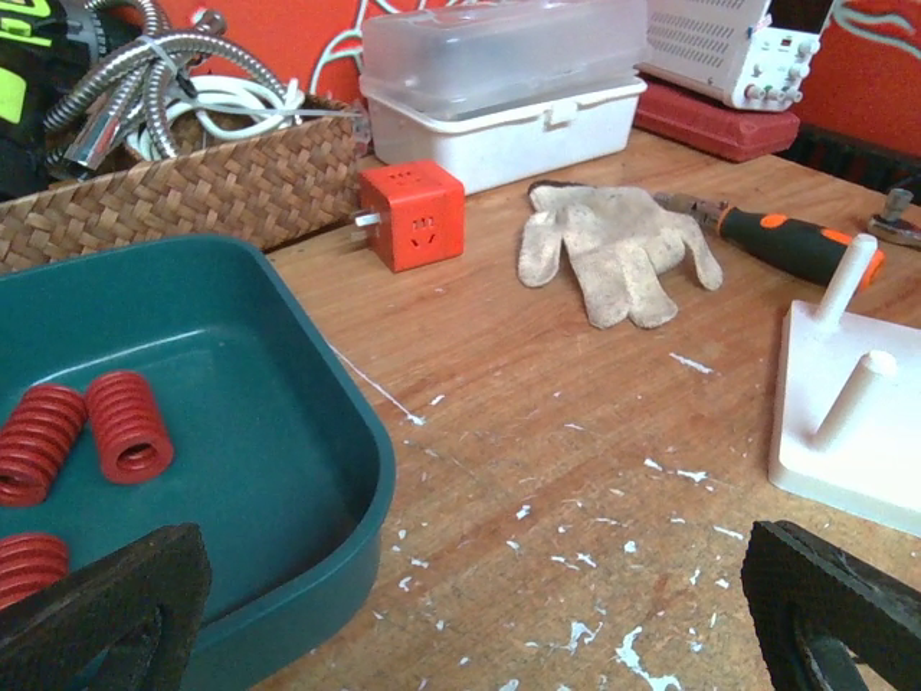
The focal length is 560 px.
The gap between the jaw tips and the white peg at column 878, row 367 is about 8.6 inches.
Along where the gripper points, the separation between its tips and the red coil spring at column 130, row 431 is 5.4 inches.
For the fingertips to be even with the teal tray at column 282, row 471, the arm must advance 5.7 inches.
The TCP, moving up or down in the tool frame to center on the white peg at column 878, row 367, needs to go 1.3 inches down.
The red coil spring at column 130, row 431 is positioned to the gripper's left.
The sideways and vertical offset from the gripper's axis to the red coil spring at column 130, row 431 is 6.1 inches left and 2.7 inches down.
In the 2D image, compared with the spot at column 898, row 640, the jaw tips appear higher.
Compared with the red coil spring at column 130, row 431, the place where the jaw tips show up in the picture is lower.
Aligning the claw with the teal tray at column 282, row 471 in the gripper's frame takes 3.7 inches left and 3.8 inches down.
